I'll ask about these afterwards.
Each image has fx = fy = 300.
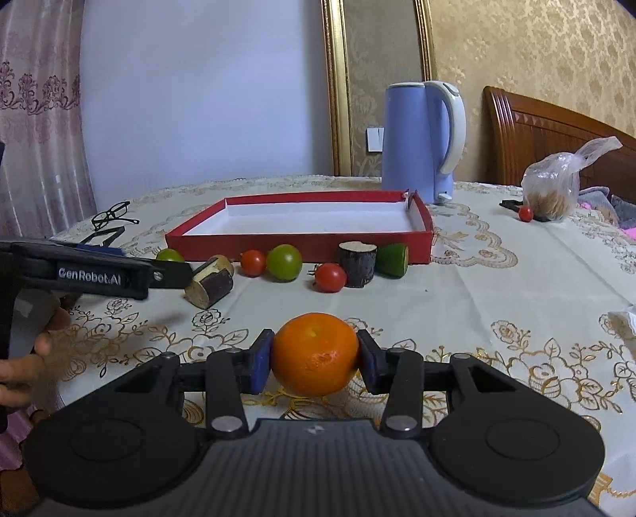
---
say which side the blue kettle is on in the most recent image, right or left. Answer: right
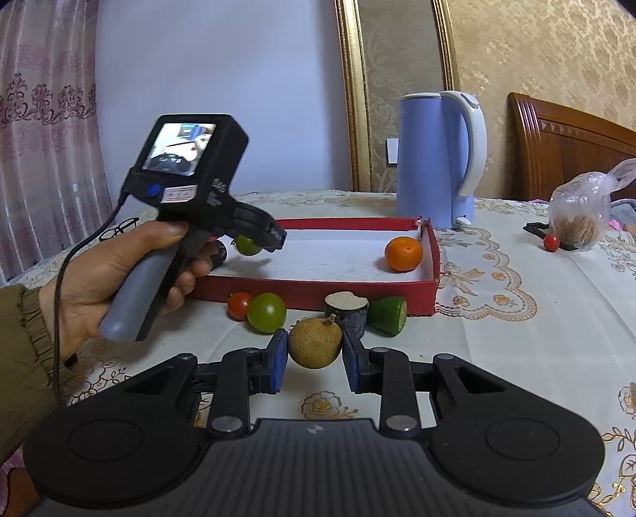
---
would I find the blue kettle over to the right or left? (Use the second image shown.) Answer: right
